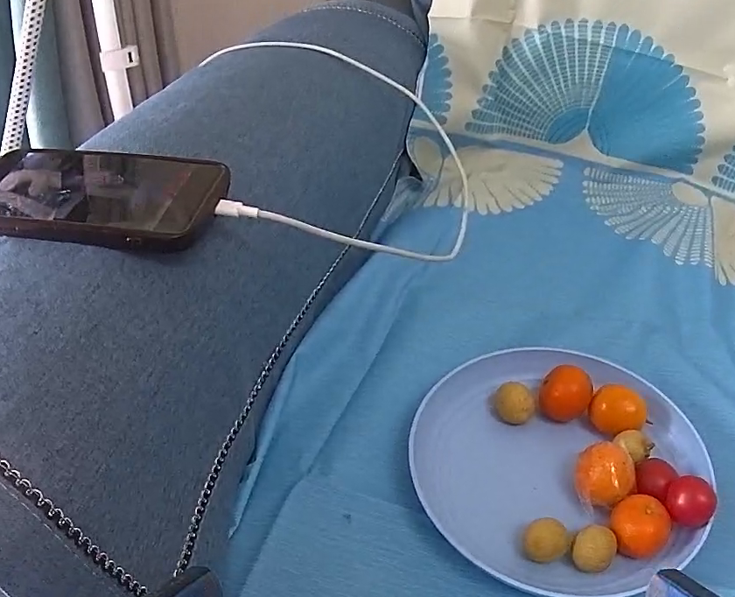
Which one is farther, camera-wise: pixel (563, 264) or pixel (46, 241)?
That's pixel (563, 264).
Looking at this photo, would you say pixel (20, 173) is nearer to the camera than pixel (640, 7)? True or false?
True
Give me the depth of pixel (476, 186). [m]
Estimated at 0.651 meters.
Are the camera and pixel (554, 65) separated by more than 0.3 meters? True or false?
True
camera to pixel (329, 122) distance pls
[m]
The camera is 0.488 meters from pixel (329, 122).
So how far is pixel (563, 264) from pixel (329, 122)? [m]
It's about 0.232 meters.
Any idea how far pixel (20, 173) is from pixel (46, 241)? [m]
0.067 meters
